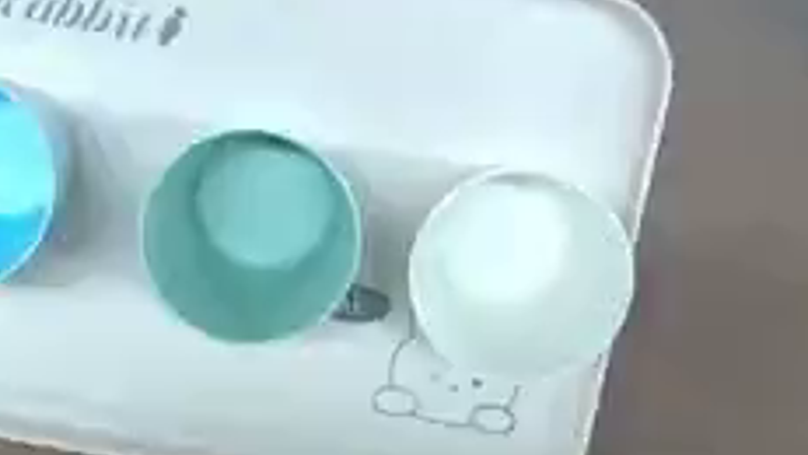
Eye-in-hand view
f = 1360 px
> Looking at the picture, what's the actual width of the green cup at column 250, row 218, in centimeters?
Something like 8.1 centimeters.
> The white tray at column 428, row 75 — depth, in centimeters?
About 53.1 centimeters.
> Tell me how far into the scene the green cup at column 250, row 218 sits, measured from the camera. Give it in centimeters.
That's 53.3 centimeters.
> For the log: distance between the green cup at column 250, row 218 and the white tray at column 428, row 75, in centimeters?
It's about 9.0 centimeters.
